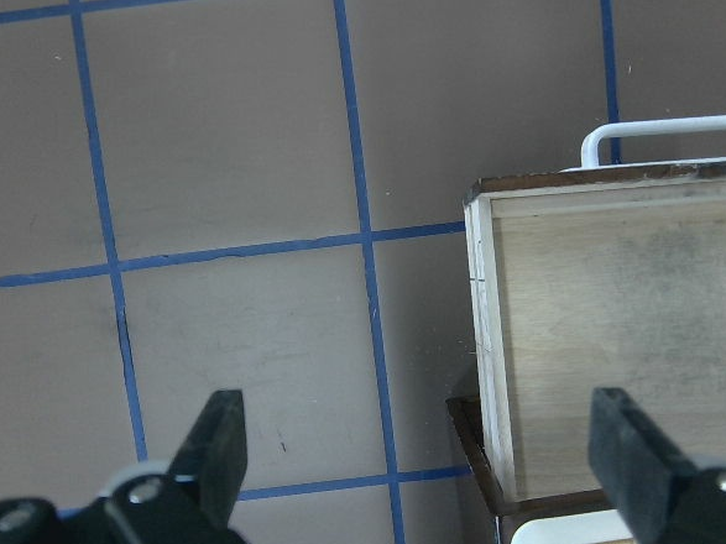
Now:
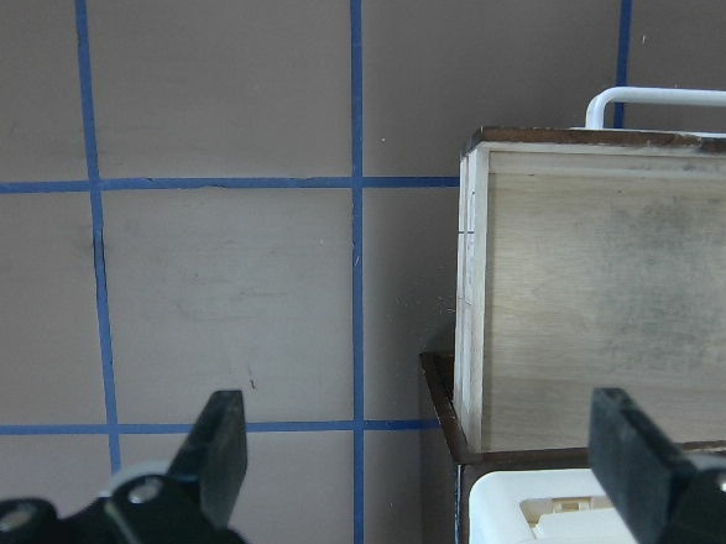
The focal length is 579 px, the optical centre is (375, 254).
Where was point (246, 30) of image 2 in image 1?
[246, 105]
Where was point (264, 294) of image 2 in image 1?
[286, 357]
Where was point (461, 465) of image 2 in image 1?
[499, 516]
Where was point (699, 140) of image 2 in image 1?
[695, 167]
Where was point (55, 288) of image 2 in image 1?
[83, 371]
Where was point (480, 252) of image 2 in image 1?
[493, 298]
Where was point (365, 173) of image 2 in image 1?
[373, 228]
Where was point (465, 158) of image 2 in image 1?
[468, 208]
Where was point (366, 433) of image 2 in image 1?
[402, 485]
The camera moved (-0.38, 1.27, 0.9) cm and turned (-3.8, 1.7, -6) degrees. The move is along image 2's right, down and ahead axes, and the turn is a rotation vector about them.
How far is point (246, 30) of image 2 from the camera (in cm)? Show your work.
Same point in image 1: (246, 105)
Lens distortion: small
With the camera's turn undone = (246, 105) rotated by (3.8, -1.7, 6) degrees = (244, 48)
Shift in y = 48 - 30 = 18 px
Pixels from centre = 48 - 254 = -206 px
Depth = (focal length * move down - pixels from centre * move ahead) / shift = (579 * 1.27 - (-206) * 0.9) / 18 = (735.33 - (-185.4)) / 18 = 920.73 / 18 = 51.2 cm
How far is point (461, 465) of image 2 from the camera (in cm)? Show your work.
Same point in image 1: (499, 516)
Lens distortion: small
With the camera's turn undone = (499, 516) rotated by (3.8, -1.7, 6) degrees = (453, 480)
Shift in y = 480 - 465 = 15 px
Pixels from centre = 480 - 254 = 226 px
Depth = (focal length * move down - pixels from centre * move ahead) / shift = (579 * 1.27 - 226 * 0.9) / 15 = (735.33 - 203.4) / 15 = 531.93 / 15 = 35.5 cm
